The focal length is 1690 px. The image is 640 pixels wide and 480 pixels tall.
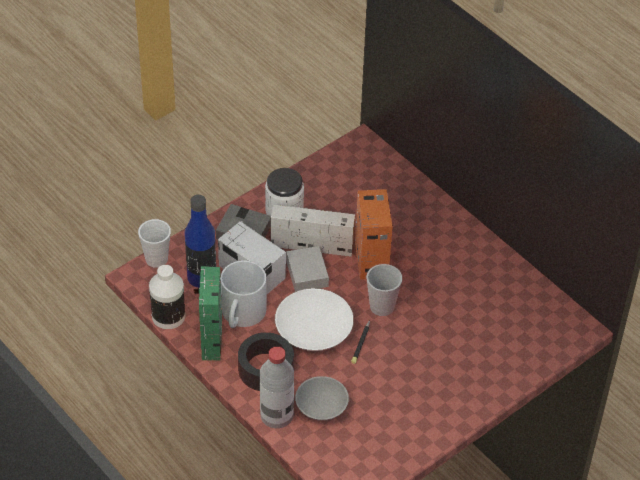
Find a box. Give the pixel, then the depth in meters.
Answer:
(312, 229), 3.447 meters

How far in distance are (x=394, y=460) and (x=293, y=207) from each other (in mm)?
592

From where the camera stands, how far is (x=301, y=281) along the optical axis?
3407 mm

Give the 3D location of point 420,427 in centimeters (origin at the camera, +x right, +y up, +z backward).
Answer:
(19.1, -35.6, -321.6)

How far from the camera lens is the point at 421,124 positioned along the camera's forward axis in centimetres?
356.1

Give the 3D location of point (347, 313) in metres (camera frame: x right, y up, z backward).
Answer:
(0.055, -0.146, -3.358)

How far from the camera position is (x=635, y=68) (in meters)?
4.972

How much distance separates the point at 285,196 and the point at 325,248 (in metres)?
0.135

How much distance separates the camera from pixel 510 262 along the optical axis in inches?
137.47

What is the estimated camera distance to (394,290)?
10.906ft

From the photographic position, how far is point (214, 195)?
4.606 metres

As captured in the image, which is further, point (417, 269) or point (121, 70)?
point (121, 70)

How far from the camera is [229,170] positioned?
4.668 metres

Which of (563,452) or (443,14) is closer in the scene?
(443,14)

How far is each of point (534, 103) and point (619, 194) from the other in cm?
24.0

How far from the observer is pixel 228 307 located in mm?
3338

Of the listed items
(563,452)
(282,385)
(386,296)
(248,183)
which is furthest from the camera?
(248,183)

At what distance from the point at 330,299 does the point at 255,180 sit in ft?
4.289
